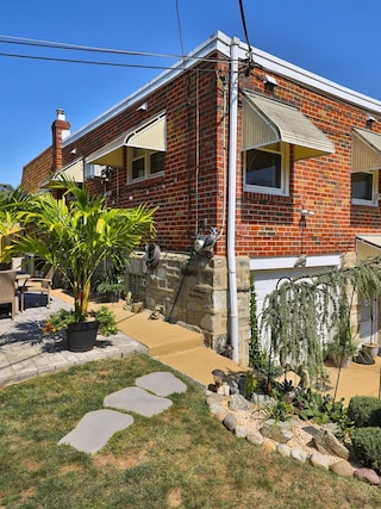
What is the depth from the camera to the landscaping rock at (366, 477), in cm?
326.2
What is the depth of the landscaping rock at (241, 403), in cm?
453.5
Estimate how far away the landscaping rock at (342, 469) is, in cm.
336.7
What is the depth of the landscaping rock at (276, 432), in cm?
389.1
